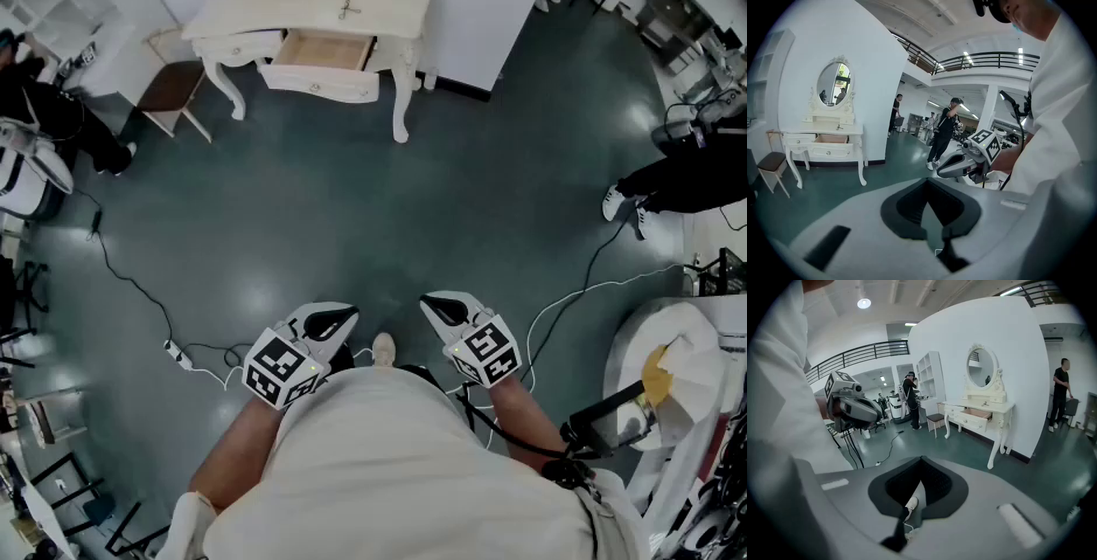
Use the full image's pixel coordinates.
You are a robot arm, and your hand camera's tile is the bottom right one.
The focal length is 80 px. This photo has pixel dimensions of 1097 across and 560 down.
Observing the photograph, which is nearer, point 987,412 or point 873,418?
point 873,418

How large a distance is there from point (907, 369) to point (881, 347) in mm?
1718

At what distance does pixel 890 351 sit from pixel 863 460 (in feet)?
14.95

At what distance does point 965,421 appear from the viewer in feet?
2.56

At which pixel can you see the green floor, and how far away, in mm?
[965, 450], 1237 mm

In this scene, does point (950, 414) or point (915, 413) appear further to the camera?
point (915, 413)

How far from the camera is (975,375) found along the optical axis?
1.13 metres

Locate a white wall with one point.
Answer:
(1020, 362)

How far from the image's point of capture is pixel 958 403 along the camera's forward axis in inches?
45.26

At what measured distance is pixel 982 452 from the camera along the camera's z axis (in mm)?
1085

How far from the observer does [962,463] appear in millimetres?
1031

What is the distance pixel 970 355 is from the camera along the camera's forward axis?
102.3 cm

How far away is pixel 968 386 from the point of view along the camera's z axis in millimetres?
1267

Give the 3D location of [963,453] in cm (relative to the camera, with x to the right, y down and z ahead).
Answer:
(66.5, 56.6, 119.0)

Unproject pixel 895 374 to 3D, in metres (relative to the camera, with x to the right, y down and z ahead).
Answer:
(-1.285, -2.080, 3.562)

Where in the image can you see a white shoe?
(911, 502)

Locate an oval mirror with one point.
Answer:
[981,368]

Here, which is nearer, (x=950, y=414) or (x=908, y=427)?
(x=950, y=414)

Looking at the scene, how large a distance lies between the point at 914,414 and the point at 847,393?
6.592 ft

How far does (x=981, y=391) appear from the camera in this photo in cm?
107.6

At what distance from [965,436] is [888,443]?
5.889 feet
